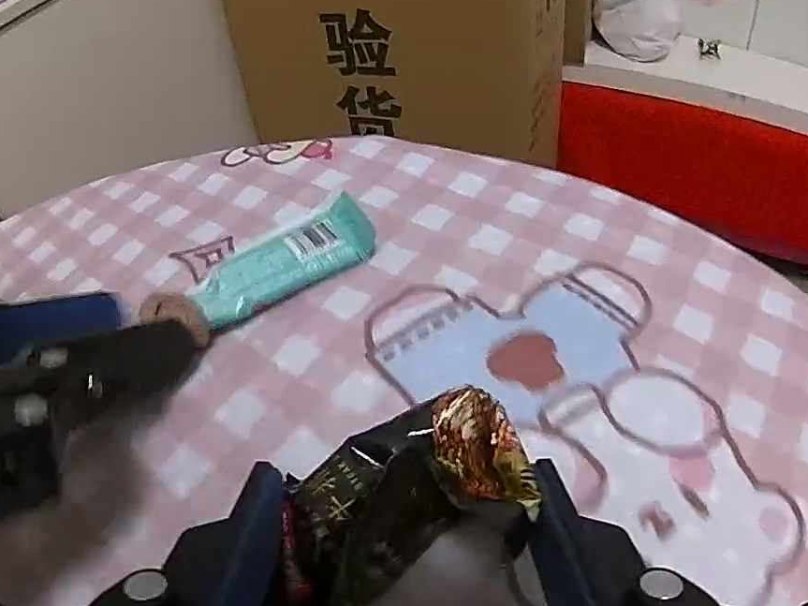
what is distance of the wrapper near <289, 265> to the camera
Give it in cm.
18.6 cm
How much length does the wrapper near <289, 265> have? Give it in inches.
2.6 in
